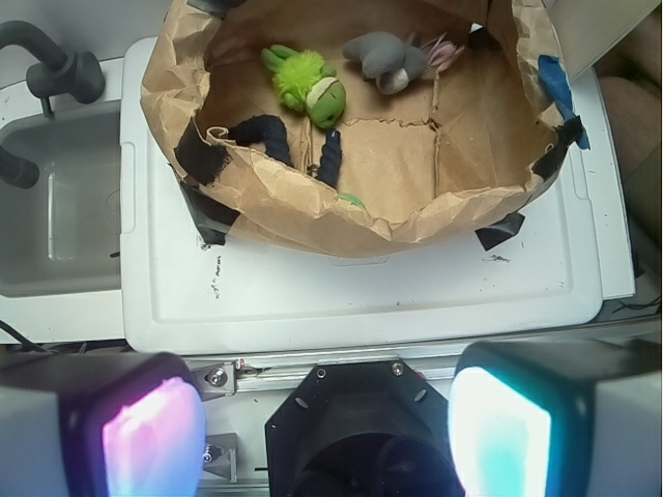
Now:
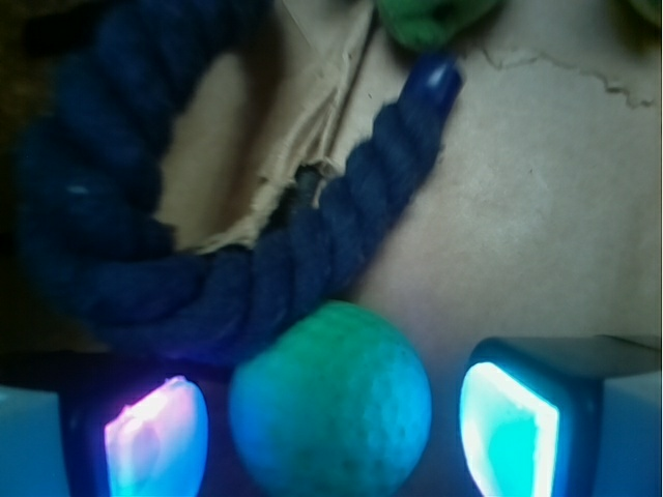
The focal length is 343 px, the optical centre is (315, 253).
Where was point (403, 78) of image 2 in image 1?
[324, 136]
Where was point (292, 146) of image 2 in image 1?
[303, 162]
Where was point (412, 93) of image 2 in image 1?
[329, 140]
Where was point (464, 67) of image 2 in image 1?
[339, 129]
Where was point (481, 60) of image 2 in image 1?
[343, 125]
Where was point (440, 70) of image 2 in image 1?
[334, 132]
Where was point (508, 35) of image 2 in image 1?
[348, 116]
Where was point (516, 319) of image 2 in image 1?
[380, 189]
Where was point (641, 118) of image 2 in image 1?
[392, 125]
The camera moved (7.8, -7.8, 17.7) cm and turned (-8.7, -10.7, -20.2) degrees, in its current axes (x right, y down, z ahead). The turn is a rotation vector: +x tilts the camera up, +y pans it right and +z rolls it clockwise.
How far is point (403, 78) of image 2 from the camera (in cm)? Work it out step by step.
In image 1: (324, 136)
Lens distortion: small
Corrected for the turn = (324, 136) rotated by (8.7, 10.7, 20.2) degrees = (445, 93)
Disparity in x = 445 − 403 = 42 px
Pixels from centre = 445 − 315 = 130 px
Depth = (focal length × move right − pixels from centre × move ahead) / disparity = (343 × 7.8 − 130 × 17.7) / 42 = (2675.4 − 2301) / 42 = 374.4 / 42 = 8.9 cm
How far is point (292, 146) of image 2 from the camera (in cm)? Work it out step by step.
In image 1: (303, 162)
Lens distortion: small
Corrected for the turn = (303, 162) rotated by (8.7, 10.7, 20.2) degrees = (412, 115)
Disparity in x = 412 − 292 = 120 px
Pixels from centre = 412 − 315 = 97 px
Depth = (focal length × move right − pixels from centre × move ahead) / disparity = (343 × 7.8 − 97 × 17.7) / 120 = (2675.4 − 1716.9) / 120 = 958.5 / 120 = 8.0 cm
